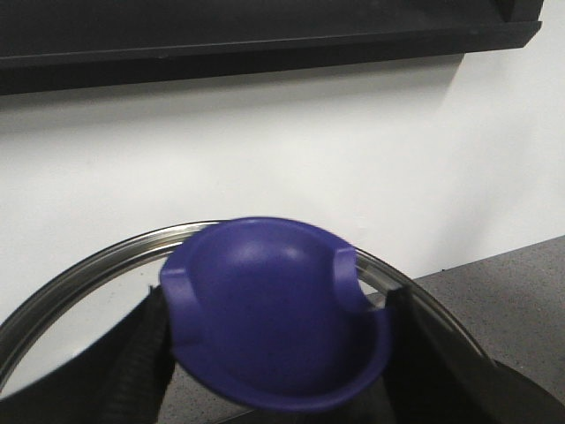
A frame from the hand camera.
[request] Need to know if the point at (249, 219) is further from the camera than the point at (86, 41).
A: Yes
B: No
[reply] B: No
[request] Need to know if the point at (473, 157) is further from the camera than the point at (233, 236).
A: No
B: Yes
[reply] B: Yes
[request] Need to know if the point at (268, 382) is further from the camera than the point at (17, 39).
A: Yes
B: No
[reply] B: No
[request] From this vantage point, how far off is the point at (500, 83)?
A: 0.772 m
B: 0.480 m
[reply] B: 0.480 m
[request] Any idea how far the point at (17, 39) is from the point at (473, 157)?
A: 0.231 m
B: 0.919 m
C: 0.461 m
D: 1.834 m
[reply] C: 0.461 m
